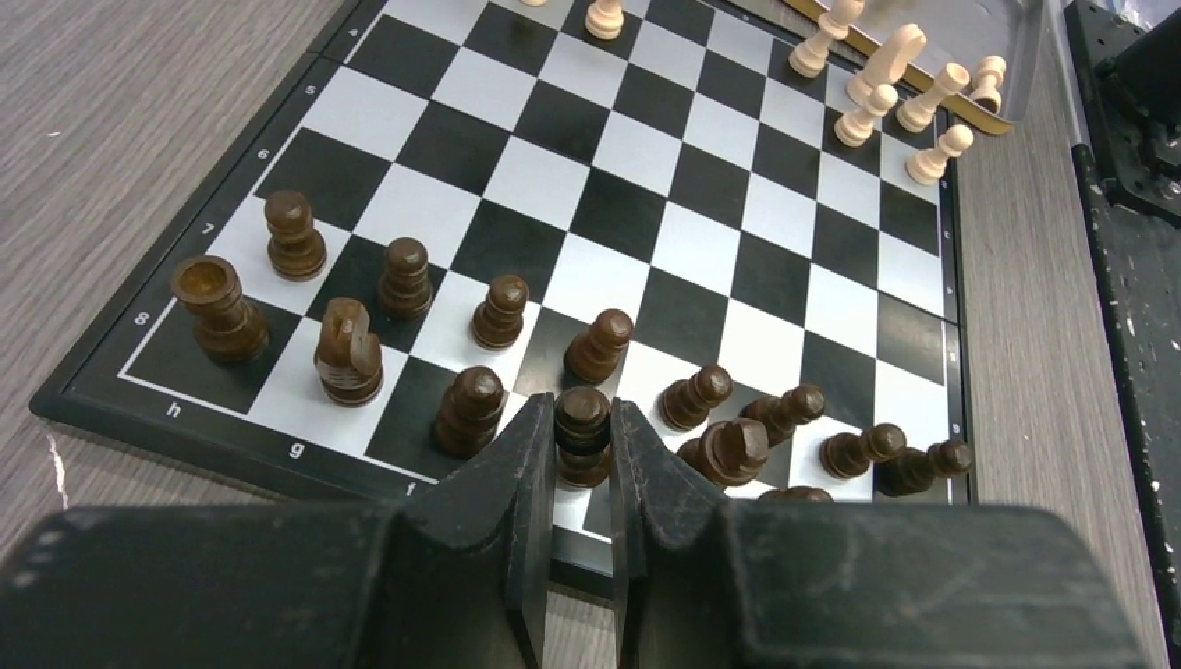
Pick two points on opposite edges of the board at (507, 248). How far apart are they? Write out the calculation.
Physical size ~ 30.5 cm
Endpoints: (153, 247), (955, 251)
Size in pixels = sqrt((955 - 153)**2 + (251 - 247)**2) = 802 px
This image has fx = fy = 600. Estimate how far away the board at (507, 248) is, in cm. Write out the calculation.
Depth = focal length * physical size / size in pixels = 600 * 30.5 / 802 = 22.8 cm
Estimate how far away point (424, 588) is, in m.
0.040
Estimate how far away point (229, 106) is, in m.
0.212
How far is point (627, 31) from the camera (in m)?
0.266
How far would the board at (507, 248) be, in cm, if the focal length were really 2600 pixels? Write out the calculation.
Depth = focal length * physical size / size in pixels = 2600 * 30.5 / 802 = 98.9 cm
